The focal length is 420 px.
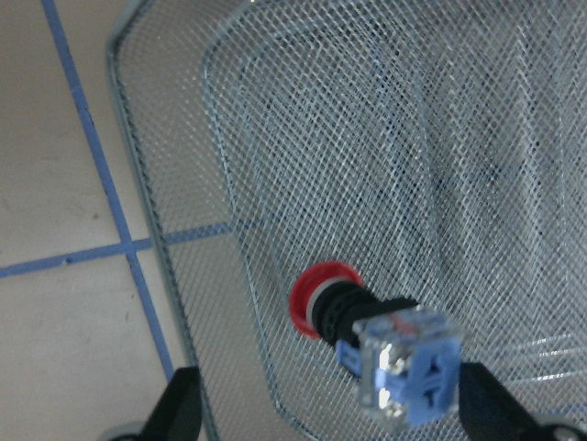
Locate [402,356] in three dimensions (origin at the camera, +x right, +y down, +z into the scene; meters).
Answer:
(0.044, 0.059, 0.182)

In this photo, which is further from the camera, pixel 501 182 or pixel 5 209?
pixel 5 209

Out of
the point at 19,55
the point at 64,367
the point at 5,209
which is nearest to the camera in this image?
the point at 19,55

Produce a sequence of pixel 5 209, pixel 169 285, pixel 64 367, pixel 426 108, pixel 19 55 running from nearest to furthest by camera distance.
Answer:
pixel 169 285
pixel 426 108
pixel 19 55
pixel 5 209
pixel 64 367

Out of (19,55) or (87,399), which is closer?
(19,55)

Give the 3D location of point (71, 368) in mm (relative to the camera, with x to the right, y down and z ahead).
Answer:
(-215, 143, 400)

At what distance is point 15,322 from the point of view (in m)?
0.390

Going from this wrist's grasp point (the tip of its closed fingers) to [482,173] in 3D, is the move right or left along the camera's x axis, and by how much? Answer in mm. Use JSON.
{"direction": "right", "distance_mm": 122}

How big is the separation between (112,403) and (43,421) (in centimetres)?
7.6

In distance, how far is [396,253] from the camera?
0.321m

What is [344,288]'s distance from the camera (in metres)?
0.254

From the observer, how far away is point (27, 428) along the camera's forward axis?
0.419 m

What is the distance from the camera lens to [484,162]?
0.305 metres

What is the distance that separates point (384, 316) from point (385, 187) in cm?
12.9

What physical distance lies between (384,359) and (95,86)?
0.981ft

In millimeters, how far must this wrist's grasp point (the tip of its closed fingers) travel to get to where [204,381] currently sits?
274

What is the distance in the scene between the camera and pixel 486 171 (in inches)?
12.04

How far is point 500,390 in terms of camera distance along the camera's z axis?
0.124 metres

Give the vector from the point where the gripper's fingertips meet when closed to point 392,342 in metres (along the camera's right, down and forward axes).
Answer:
(0.030, -0.006, 0.025)

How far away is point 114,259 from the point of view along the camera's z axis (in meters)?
0.371

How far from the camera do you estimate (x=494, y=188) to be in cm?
30.7

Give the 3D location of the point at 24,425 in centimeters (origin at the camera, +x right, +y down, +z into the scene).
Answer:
(-27.3, 20.7, 41.8)

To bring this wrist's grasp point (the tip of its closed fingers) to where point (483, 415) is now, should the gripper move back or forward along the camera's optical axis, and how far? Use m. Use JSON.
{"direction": "back", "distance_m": 0.033}

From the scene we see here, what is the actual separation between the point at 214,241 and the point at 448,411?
23.2 cm

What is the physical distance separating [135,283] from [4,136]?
16.1cm

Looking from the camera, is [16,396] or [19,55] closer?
[19,55]

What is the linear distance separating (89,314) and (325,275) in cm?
23.8
